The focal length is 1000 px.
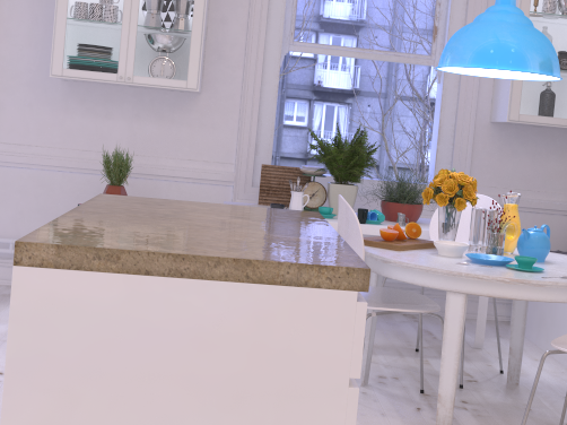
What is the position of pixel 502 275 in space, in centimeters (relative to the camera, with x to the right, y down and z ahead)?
(79, 23, 359)

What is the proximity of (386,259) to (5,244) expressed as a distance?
3081 millimetres

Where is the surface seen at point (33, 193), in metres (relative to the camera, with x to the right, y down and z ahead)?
(-1.48, -0.11, 6.09)

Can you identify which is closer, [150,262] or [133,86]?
[150,262]

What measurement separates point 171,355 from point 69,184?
4.36 m

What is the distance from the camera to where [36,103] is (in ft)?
19.8

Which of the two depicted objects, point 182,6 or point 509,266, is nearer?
point 509,266

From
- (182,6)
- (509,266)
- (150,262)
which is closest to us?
(150,262)

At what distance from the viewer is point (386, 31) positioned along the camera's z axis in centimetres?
624

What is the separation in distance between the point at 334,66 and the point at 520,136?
350 centimetres

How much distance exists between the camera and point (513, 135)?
244 inches

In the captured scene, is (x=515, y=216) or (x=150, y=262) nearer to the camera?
(x=150, y=262)

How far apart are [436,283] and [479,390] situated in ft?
3.32

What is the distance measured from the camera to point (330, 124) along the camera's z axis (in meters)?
9.48

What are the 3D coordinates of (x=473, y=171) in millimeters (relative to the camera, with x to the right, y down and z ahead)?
(1192, -258, 6201)

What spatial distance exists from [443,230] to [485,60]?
75 cm

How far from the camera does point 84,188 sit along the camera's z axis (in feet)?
20.0

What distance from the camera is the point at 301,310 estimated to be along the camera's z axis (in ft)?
6.22

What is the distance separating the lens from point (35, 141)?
6057 mm

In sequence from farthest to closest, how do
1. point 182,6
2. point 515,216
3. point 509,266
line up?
point 182,6
point 515,216
point 509,266

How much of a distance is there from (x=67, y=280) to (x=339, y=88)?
7740 mm

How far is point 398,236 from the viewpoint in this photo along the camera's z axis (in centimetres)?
422

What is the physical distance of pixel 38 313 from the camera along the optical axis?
187 cm
